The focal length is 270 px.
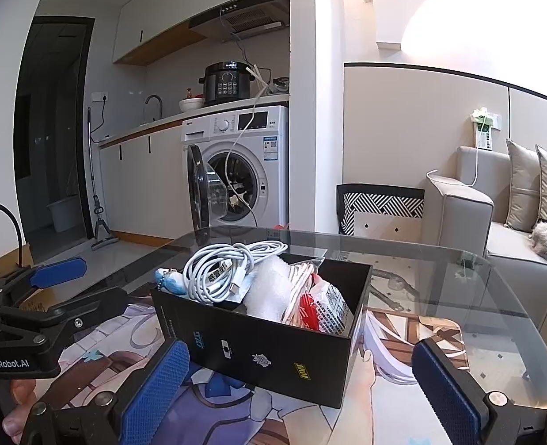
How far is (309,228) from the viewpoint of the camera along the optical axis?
1.265m

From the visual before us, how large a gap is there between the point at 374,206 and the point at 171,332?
154.9cm

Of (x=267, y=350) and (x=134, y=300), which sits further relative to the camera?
(x=134, y=300)

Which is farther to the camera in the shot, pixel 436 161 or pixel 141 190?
pixel 141 190

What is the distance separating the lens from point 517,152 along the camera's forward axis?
0.921 m

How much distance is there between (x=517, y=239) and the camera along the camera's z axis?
798 millimetres

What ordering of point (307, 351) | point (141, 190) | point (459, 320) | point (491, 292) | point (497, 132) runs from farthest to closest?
1. point (141, 190)
2. point (497, 132)
3. point (491, 292)
4. point (459, 320)
5. point (307, 351)

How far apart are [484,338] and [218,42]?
2405 millimetres

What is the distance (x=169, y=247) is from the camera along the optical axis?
1.860 ft

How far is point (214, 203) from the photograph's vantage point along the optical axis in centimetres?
116.2

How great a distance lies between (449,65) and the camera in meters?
1.191

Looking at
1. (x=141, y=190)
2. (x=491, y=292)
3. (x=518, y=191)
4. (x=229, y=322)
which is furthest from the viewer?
(x=141, y=190)

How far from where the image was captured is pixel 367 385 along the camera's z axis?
18.7 cm

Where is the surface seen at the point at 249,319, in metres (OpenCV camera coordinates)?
(-0.017, 0.065, 0.178)

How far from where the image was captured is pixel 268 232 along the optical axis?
2.100ft

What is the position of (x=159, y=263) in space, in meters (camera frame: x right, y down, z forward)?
(-0.218, 0.071, 0.482)

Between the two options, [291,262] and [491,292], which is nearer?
[291,262]

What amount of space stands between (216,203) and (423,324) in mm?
1023

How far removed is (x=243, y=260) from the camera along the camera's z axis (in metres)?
0.248

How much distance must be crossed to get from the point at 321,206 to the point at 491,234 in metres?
0.811

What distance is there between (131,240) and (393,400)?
90.94 inches

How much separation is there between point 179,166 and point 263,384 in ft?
5.271

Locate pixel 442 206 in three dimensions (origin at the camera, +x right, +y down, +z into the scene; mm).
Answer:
(548, -71, 771)
